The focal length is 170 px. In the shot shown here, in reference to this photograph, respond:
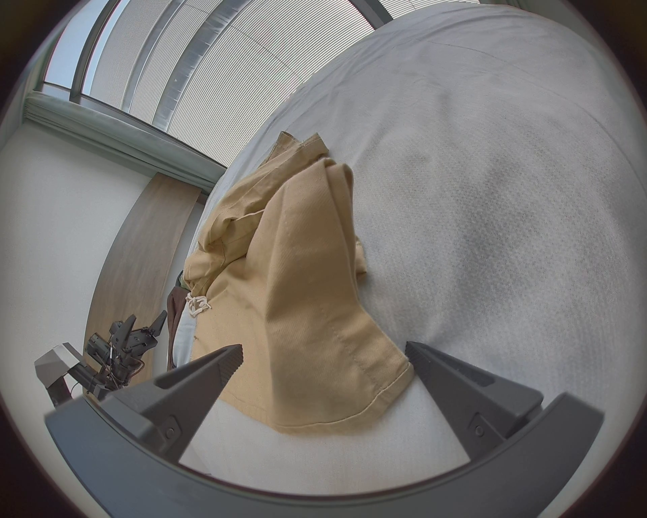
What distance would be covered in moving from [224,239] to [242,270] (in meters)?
0.046

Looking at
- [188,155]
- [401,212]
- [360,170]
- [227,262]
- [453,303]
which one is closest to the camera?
[453,303]

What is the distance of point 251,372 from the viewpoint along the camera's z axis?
0.156 meters

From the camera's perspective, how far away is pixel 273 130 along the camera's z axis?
46.3 centimetres

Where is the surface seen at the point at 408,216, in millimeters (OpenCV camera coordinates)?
(52, -27, 99)

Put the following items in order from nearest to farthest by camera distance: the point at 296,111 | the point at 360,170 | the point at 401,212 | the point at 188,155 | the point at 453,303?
1. the point at 453,303
2. the point at 401,212
3. the point at 360,170
4. the point at 296,111
5. the point at 188,155

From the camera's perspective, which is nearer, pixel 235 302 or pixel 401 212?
pixel 401 212

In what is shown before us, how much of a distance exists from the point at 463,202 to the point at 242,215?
0.184 metres

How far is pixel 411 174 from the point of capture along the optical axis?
0.336ft

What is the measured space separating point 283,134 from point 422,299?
0.353m

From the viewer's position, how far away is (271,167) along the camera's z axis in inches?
6.69

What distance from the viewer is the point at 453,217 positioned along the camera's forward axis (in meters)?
0.079

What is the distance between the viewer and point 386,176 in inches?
4.59

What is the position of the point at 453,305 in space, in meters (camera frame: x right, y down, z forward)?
(0.062, 0.022, 0.070)

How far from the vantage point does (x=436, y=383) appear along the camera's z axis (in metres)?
0.056

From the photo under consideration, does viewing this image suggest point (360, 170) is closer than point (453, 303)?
No

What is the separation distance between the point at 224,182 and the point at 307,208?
981 millimetres

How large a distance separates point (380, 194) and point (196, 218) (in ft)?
4.337

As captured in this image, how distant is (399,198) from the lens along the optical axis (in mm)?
105

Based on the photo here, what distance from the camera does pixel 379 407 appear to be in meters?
0.071

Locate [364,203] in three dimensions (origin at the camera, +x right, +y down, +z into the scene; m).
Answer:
(0.031, -0.042, 0.125)

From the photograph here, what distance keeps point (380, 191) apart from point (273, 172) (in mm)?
111
